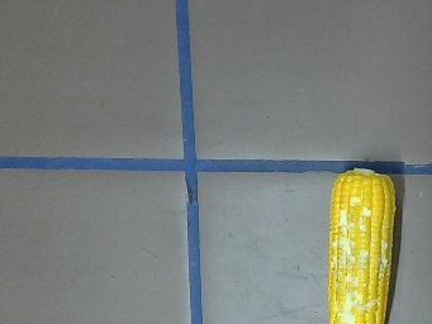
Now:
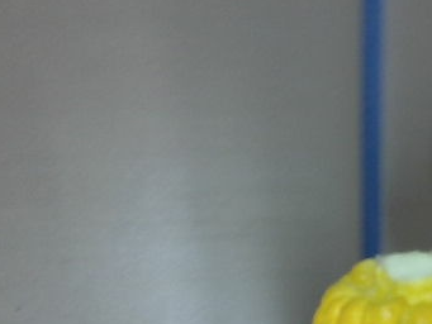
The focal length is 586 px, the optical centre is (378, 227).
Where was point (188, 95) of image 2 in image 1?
out of view
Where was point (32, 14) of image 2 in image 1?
out of view
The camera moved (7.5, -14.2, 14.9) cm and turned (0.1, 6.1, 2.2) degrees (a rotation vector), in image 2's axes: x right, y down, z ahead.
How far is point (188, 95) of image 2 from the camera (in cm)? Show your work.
Same point in image 1: out of view, so can't triangulate
Depth ≈ 29.9 cm
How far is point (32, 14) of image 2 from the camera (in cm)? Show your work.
Same point in image 1: out of view, so can't triangulate
Depth ≈ 28.8 cm
